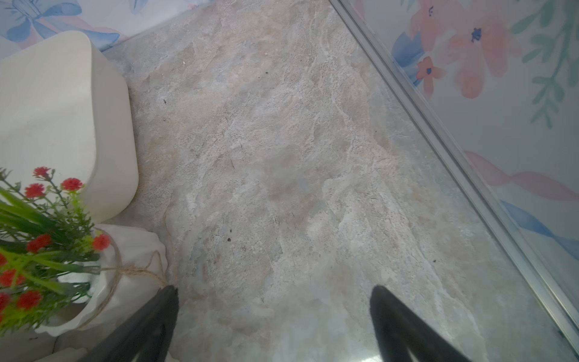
**gripper pushed 7 cm where it points... still short of the red-blossomed pot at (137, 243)? Answer yes or no.**
yes

**Where does the red-blossomed pot sit laterally compared with the fingertips? (Unit: centimetres)**
16.2 cm to the left

